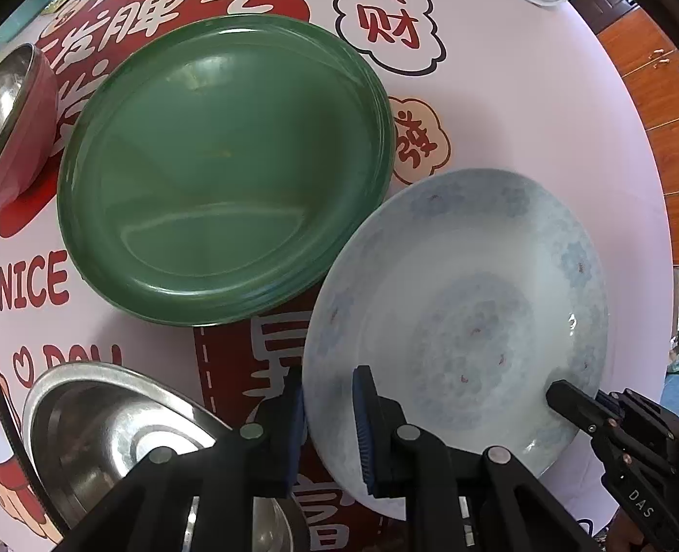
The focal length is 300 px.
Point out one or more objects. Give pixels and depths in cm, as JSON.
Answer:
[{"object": "green plate", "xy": [226, 165], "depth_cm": 13.0}, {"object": "pink printed tablecloth", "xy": [546, 116], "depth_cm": 16.7}]

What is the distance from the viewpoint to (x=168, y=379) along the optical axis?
126 mm

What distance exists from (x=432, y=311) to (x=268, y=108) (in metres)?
0.130

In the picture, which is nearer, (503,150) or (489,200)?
(489,200)

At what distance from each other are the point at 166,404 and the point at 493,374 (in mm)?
158

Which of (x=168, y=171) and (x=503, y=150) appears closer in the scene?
(x=168, y=171)

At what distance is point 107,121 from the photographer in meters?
0.112

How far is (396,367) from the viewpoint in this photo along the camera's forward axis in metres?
0.135

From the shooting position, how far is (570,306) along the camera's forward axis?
0.139 meters

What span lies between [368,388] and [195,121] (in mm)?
150

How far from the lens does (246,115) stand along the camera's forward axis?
130 mm

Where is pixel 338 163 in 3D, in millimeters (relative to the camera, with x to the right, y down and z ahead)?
(0, -53, 133)

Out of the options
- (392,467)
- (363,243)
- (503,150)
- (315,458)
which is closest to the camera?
(392,467)

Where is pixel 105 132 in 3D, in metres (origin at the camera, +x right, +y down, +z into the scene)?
(-0.127, -0.084, 0.113)

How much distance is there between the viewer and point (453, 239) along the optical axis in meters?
0.135

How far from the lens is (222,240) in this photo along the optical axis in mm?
128

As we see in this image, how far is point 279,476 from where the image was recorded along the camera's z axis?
0.197ft

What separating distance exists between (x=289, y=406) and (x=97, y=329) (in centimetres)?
12.1
